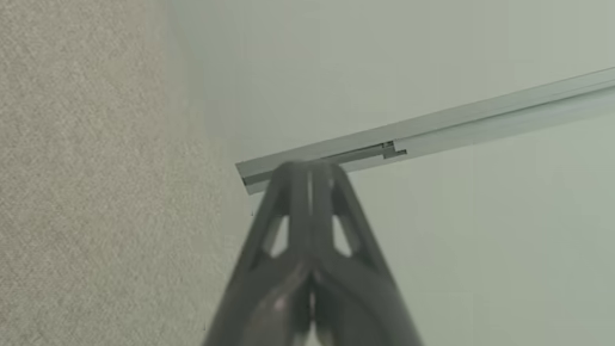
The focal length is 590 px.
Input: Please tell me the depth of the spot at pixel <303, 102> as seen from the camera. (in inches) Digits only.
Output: 32.5
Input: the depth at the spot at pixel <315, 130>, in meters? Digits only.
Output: 0.852
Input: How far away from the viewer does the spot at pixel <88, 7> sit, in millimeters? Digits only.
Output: 328
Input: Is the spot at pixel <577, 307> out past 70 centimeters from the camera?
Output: Yes.
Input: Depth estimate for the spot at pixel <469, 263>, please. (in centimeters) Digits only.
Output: 97.9
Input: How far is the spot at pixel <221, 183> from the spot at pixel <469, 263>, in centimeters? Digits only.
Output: 64.1
